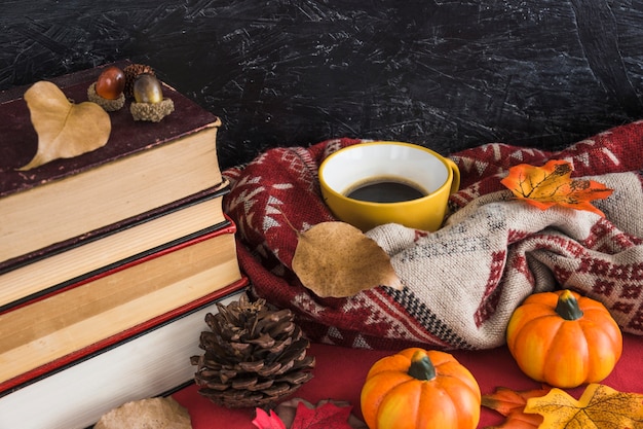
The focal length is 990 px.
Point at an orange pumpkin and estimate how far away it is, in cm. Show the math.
Location: (564, 338)
Endpoints: (507, 326), (620, 352)
Span in pixels = sqrt((620 - 507)^2 + (352 - 326)^2) = 116 px
Actual span: about 7.9 cm
Depth = focal length * actual span / span in pixels = 990 * 7.9 / 116 = 67.4 cm
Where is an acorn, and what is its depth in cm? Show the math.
Location: (149, 100)
Endpoints: (141, 73), (157, 121)
Span in pixels = sqrt((157 - 141)^2 + (121 - 73)^2) = 51 px
Actual span: about 3.2 cm
Depth = focal length * actual span / span in pixels = 990 * 3.2 / 51 = 62.1 cm
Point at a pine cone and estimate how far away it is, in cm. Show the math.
Location: (251, 355)
Endpoints: (196, 369), (308, 342)
Span in pixels = sqrt((308 - 196)^2 + (369 - 342)^2) = 115 px
Actual span: about 7.6 cm
Depth = focal length * actual span / span in pixels = 990 * 7.6 / 115 = 65.4 cm
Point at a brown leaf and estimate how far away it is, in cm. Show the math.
Location: (341, 261)
Endpoints: (295, 250), (399, 278)
Span in pixels = sqrt((399 - 295)^2 + (278 - 250)^2) = 108 px
Actual span: about 7.5 cm
Depth = focal length * actual span / span in pixels = 990 * 7.5 / 108 = 68.8 cm
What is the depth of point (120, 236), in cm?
62.4
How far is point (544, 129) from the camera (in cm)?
90.5
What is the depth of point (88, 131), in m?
0.60
